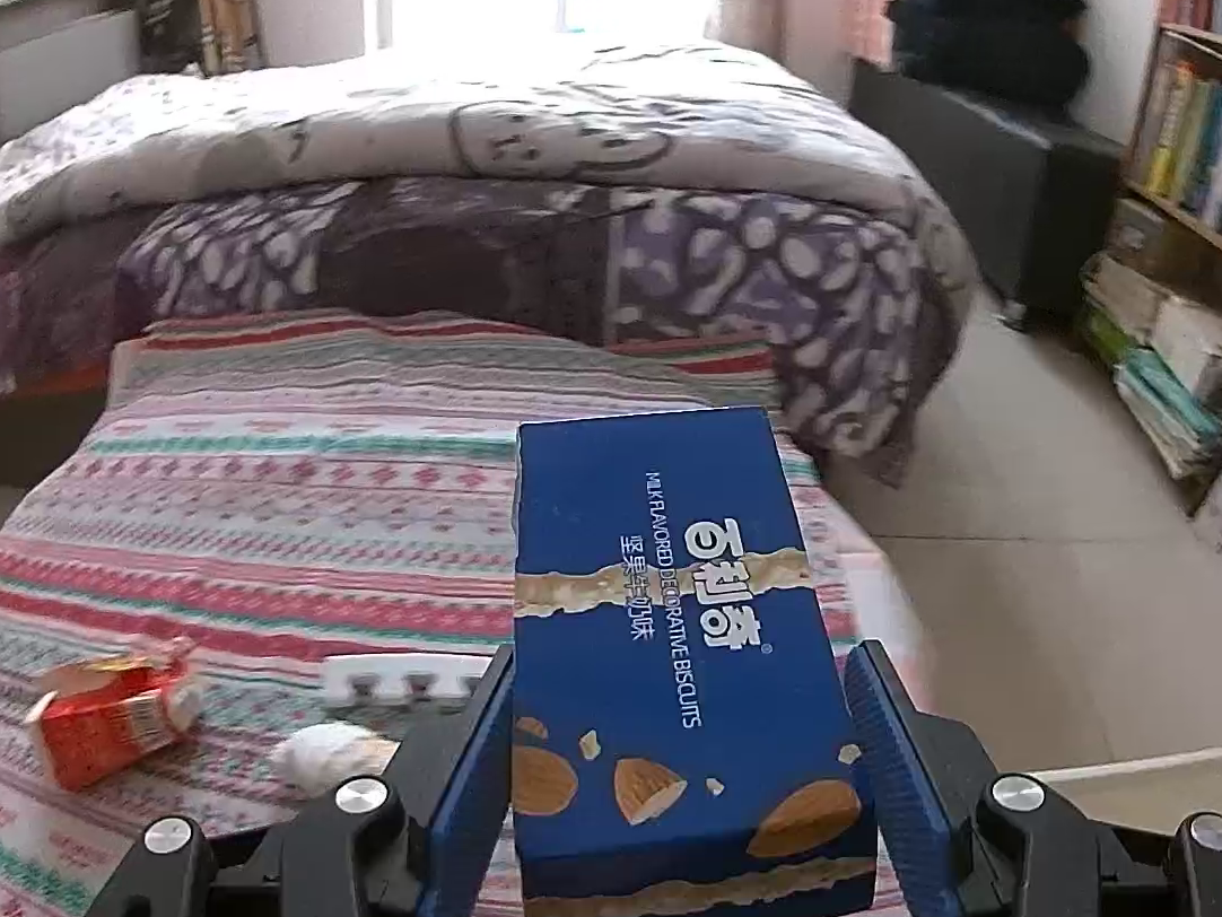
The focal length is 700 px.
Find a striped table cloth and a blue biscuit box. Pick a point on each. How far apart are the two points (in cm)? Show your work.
Striped table cloth: pixel (277, 511), depth ≈ 36.9 cm
Blue biscuit box: pixel (678, 680), depth ≈ 10.9 cm
Offset across the image ≈ 24.9 cm
Depth offset = 36.9 − 10.9 = 26.0 cm
Total distance = √(offset across the image² + depth offset²) = √(24.9² + 26.0²) = 36.0 cm
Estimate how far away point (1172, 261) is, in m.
0.931
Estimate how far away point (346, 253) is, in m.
0.532
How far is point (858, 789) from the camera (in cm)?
9.7
